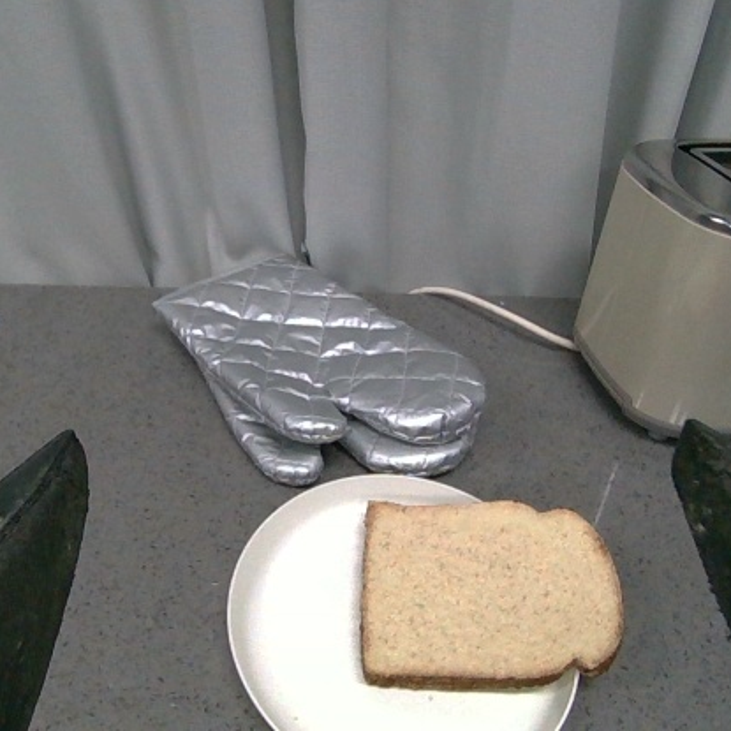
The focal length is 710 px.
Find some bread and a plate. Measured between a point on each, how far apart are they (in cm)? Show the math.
Bread: at (485, 594), depth ≈ 38.8 cm
Plate: at (296, 580), depth ≈ 41.3 cm
Difference across the image ≈ 10.5 cm
Depth difference = 41.3 - 38.8 = 2.5 cm
Total distance = sqrt(difference across the image^2 + depth difference^2) = sqrt(10.5^2 + 2.5^2) = 10.8 cm
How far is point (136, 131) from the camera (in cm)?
60.5
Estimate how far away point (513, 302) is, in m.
0.684
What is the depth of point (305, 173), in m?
0.611
